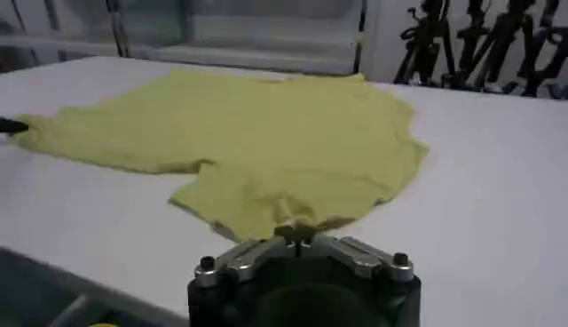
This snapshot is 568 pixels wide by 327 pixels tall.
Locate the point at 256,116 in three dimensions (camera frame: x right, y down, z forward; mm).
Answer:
(-48, -82, 462)

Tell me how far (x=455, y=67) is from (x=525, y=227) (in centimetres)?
107.1

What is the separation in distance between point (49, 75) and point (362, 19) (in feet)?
2.835

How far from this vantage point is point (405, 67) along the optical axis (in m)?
1.257

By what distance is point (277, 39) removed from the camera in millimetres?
1477

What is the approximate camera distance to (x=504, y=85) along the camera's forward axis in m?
1.188

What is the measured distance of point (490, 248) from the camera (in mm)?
239

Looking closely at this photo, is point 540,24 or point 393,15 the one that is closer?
point 540,24

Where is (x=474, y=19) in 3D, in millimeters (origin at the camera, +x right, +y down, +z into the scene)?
(648, -517, 1009)

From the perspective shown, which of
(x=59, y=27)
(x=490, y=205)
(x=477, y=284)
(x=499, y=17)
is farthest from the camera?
(x=59, y=27)

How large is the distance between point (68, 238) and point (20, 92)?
20.37 inches

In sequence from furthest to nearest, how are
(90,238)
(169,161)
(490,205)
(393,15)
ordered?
(393,15) → (169,161) → (490,205) → (90,238)

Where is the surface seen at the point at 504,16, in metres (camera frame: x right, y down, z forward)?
(0.766, -0.538, 1.026)

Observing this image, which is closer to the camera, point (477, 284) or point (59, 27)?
point (477, 284)

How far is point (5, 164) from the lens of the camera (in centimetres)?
34.4

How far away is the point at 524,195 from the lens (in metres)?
0.304

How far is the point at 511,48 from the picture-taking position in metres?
1.092

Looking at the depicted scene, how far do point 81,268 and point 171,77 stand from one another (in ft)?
1.753

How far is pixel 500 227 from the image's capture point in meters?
0.259

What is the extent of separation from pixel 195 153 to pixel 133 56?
1.155 meters

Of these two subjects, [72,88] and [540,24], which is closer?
[72,88]

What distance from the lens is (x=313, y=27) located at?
1407mm

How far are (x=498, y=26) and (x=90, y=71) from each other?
1.307 m
